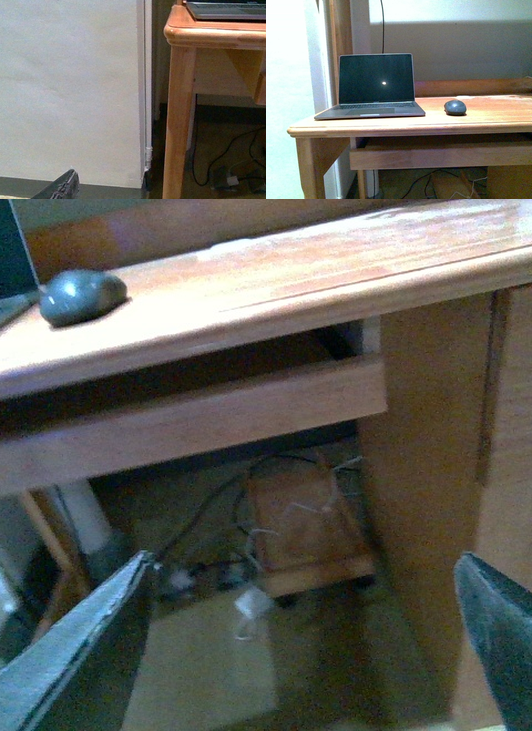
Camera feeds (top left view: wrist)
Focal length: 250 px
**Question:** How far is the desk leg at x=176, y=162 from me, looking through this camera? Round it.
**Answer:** 48 cm

